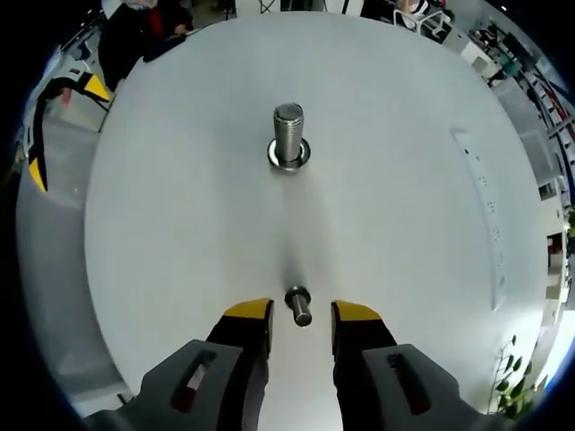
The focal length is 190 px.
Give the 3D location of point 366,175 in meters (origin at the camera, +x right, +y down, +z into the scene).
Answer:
(0.068, -0.042, 0.168)

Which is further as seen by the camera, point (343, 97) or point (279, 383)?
point (343, 97)

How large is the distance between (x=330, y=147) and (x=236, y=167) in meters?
0.090

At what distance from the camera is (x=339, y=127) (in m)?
0.177

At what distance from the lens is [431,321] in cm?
14.3

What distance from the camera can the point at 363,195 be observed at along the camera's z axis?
0.539 ft

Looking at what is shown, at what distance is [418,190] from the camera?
168 mm

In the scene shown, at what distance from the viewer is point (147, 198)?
15.7 cm

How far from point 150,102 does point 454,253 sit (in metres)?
0.452

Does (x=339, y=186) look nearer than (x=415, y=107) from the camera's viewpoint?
Yes

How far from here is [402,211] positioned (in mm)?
163

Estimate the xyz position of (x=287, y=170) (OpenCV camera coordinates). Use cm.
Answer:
(-0.5, -4.1, 15.3)

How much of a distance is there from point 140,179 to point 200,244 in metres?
0.115

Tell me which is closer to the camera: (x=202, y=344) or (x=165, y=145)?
(x=202, y=344)

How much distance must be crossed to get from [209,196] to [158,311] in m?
0.127

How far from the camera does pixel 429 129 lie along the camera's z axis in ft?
0.609

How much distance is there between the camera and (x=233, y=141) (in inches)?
6.71
